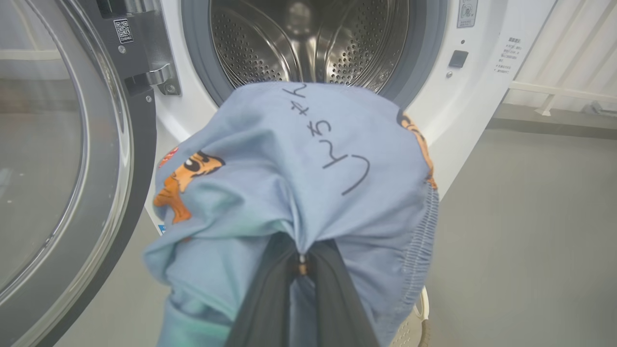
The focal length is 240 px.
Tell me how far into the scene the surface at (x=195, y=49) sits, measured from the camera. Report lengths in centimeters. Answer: 28.0 cm
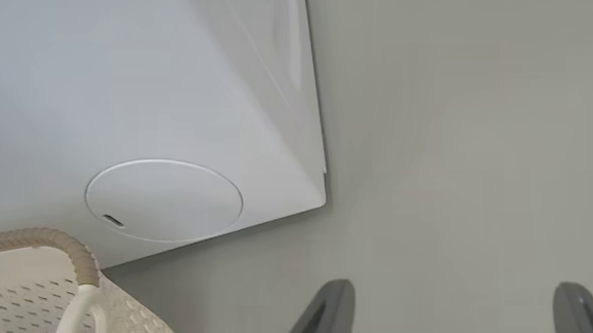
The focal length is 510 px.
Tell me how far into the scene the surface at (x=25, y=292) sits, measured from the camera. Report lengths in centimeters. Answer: 40.1 cm
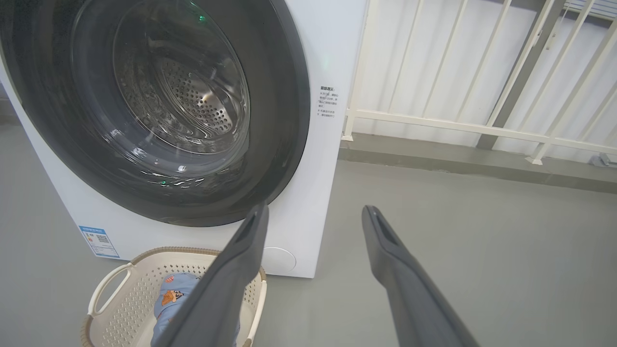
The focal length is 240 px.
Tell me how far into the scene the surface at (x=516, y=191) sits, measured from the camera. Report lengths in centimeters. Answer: 100.5 cm
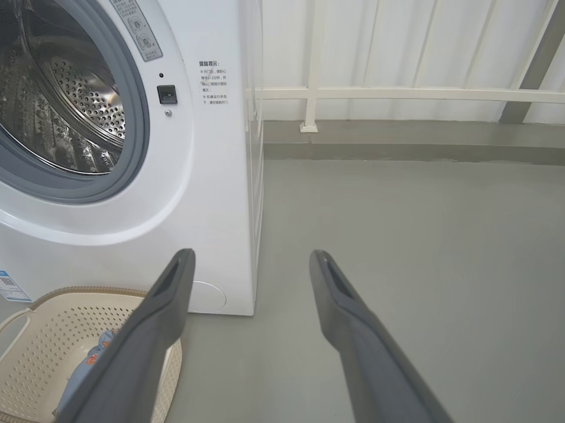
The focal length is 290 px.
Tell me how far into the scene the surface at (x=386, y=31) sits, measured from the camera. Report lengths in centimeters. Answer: 99.2 cm
